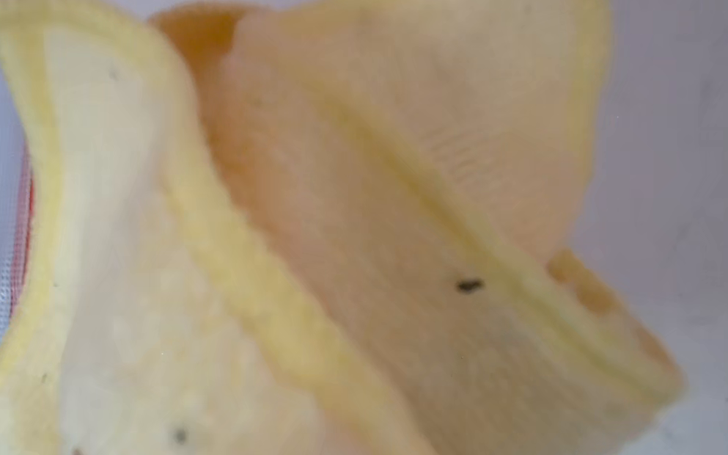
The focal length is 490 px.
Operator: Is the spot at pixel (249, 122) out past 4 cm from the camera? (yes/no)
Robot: Yes
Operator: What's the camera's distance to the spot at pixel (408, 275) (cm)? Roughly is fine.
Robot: I'd say 6 cm.
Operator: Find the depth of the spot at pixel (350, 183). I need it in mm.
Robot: About 64 mm from the camera.
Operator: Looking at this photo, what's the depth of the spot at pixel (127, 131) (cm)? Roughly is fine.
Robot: 6 cm or so.
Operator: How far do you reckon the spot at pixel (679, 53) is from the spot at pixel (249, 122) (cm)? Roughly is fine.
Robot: Approximately 29 cm.
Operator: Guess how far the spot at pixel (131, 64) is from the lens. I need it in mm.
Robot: Roughly 61 mm from the viewpoint.
